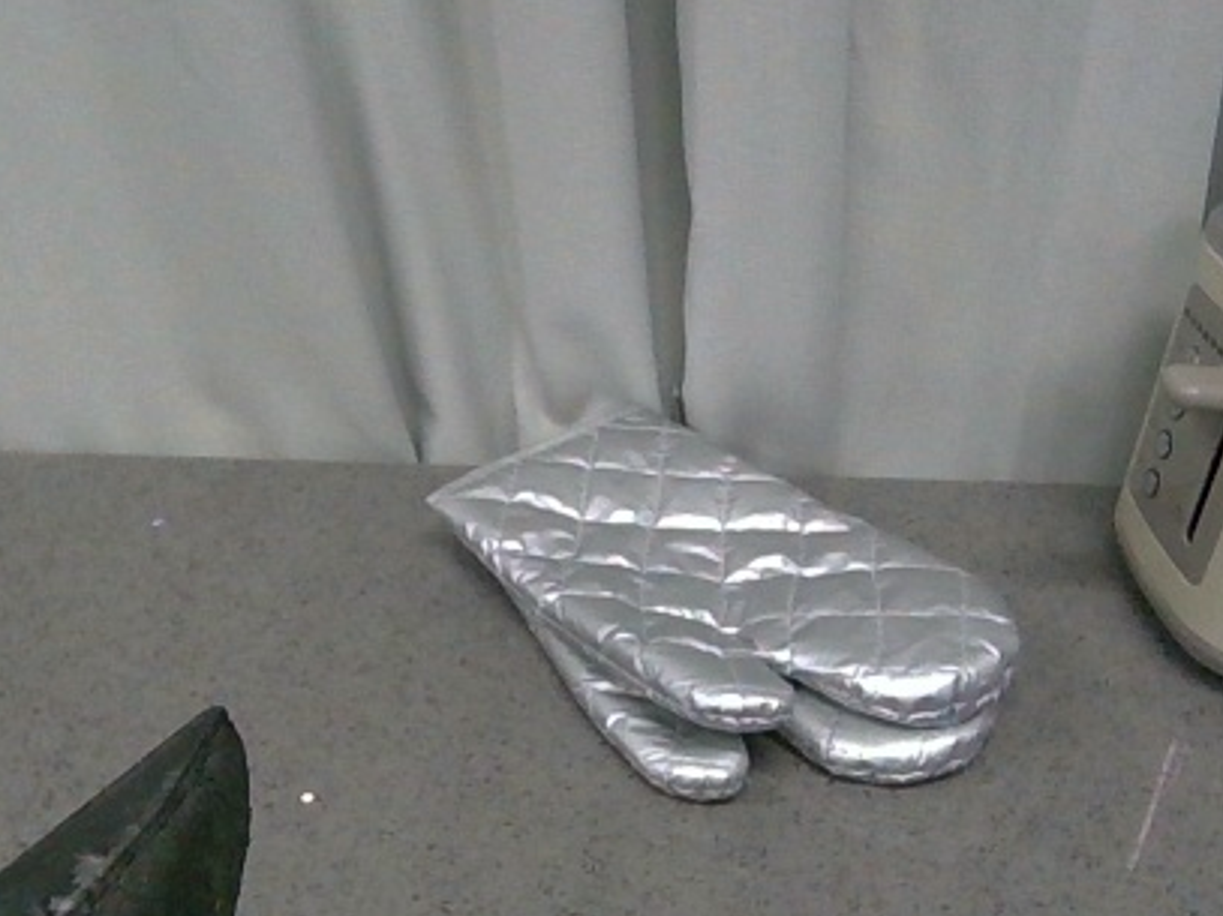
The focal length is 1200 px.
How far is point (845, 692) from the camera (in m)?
0.488
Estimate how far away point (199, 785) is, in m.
0.088
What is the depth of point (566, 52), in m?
0.555
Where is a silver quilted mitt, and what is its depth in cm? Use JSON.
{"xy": [686, 587], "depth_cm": 55.1}
